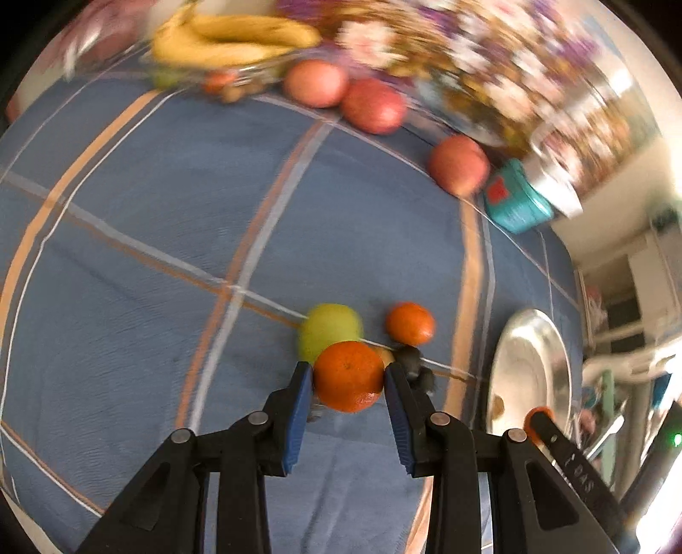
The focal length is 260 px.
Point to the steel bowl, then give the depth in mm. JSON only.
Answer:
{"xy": [532, 362], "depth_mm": 284}

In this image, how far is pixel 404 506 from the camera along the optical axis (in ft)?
0.55

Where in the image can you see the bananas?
(230,38)

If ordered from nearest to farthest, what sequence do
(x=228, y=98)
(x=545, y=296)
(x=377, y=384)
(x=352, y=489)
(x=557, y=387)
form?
(x=377, y=384), (x=352, y=489), (x=228, y=98), (x=557, y=387), (x=545, y=296)

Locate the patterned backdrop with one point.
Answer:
(489, 56)

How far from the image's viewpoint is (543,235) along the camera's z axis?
416mm

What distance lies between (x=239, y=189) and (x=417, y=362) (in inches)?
7.83

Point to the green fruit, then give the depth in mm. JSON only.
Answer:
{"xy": [328, 330], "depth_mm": 157}

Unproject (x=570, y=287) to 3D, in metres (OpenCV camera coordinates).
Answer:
(0.503, -0.028, 0.423)

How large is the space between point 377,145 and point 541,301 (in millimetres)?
337

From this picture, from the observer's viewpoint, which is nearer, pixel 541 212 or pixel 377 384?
pixel 377 384

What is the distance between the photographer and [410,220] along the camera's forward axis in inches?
9.81

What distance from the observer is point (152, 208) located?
0.16 m

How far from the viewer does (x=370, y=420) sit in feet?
0.60

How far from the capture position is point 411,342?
0.19m

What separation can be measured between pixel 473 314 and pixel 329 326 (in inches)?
6.73

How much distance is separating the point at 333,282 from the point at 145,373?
15.5cm

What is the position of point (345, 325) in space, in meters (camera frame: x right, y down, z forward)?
(0.001, 0.016, 0.160)

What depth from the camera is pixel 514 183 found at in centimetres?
28.0

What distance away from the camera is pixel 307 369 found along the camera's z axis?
0.352 ft

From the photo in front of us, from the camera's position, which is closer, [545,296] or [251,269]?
[251,269]
